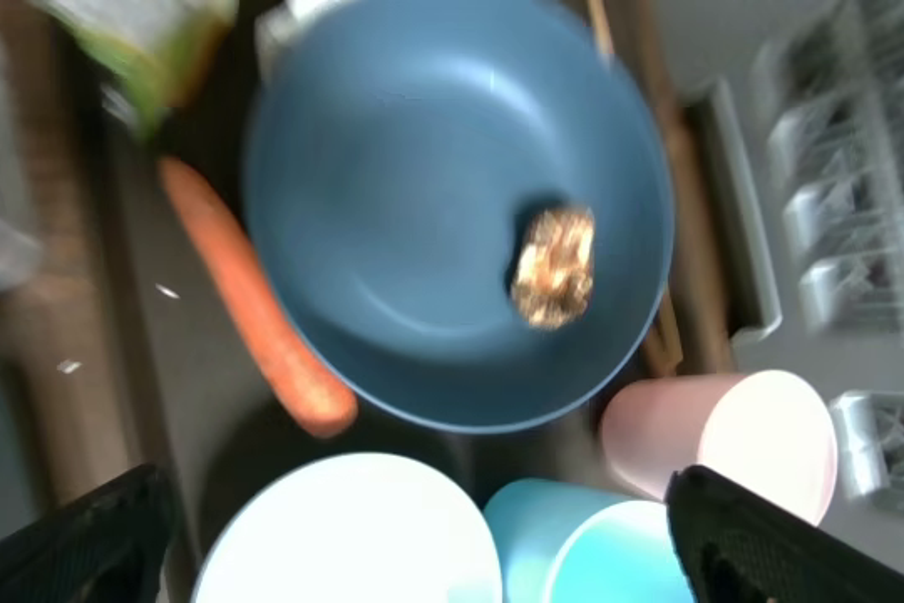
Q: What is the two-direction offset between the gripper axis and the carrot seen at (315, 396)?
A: left: 0.045 metres and down: 0.062 metres
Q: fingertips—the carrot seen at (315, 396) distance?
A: 0.138 metres
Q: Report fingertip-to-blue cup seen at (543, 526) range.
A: 0.145 metres
